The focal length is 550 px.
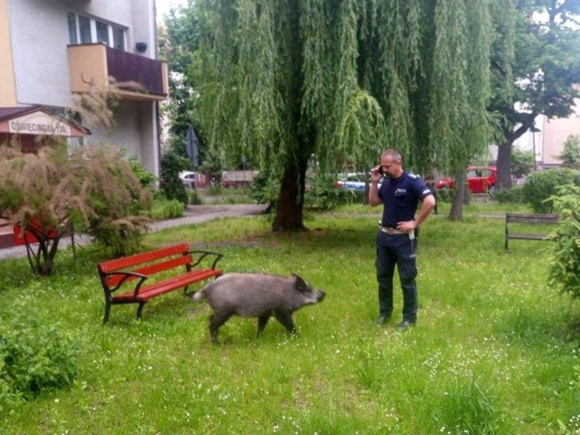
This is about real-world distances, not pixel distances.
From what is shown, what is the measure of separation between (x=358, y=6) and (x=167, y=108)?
22.3 meters

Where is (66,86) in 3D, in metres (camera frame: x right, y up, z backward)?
(-6.76, 3.95, -16.95)

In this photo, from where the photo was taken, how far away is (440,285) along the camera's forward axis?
8243 mm

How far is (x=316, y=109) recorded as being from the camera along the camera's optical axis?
1046 centimetres

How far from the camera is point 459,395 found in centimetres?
414

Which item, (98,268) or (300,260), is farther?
(300,260)

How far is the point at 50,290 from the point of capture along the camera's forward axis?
8554mm

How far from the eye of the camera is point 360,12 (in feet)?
34.2

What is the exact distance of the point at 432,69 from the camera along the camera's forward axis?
35.1 ft

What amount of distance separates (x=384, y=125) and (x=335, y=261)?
2695 millimetres

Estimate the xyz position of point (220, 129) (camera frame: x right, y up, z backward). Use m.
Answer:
(-1.44, 1.81, -11.40)

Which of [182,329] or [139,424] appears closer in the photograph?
[139,424]

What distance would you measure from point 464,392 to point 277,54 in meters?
7.98

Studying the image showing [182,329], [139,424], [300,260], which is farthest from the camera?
[300,260]

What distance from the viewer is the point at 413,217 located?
6323 mm

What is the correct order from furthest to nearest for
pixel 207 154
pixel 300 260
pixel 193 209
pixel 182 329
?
pixel 193 209 → pixel 207 154 → pixel 300 260 → pixel 182 329

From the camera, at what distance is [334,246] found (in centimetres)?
1214

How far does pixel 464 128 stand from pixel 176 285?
23.3 ft

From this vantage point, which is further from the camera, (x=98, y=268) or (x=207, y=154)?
(x=207, y=154)

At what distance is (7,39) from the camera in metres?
14.6

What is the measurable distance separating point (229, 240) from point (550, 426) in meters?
10.1

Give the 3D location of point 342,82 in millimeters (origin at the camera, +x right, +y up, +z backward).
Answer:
(960, 2466, -10050)

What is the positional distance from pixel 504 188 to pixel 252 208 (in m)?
11.7
